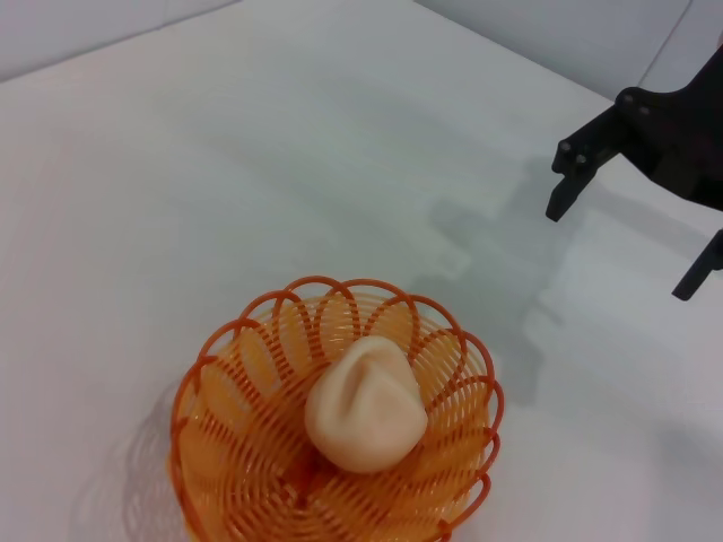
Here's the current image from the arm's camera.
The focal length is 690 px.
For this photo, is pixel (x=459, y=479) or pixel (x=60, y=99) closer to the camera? pixel (x=459, y=479)
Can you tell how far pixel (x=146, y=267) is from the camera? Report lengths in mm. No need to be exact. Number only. 388
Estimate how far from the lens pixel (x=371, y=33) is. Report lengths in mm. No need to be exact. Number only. 744
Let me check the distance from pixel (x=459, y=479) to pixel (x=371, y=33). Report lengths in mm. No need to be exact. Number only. 566
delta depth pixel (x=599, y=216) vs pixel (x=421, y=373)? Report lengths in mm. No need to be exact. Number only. 248
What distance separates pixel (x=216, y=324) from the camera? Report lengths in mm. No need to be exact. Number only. 374
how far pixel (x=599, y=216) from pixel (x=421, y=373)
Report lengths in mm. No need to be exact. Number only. 323
